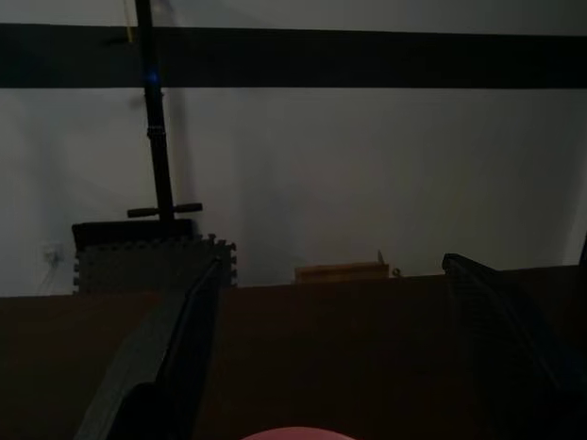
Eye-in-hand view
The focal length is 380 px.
how far is the spot at (481, 307) from the spot at (94, 279) in real life
Measure in millimetres.
~1301mm
Camera distance of the spot at (119, 362)? Measure in millimetres.
~70mm
Camera distance of the spot at (535, 330)? Measure in millimetres.
~75mm
How much distance lies between the spot at (142, 63) and the spot at (535, 330), point to point? Measure in millimetres.
~1223mm
Give the depth of the spot at (95, 265) relative to the camera. Measure in millimetres.
~1194mm
How far do you reckon the spot at (119, 362) is from the spot at (95, 265)? Measure in millimetres.
~1274mm
Going by depth from the camera, is the spot at (481, 307) the nearer one relative to the spot at (142, 63)?
Yep
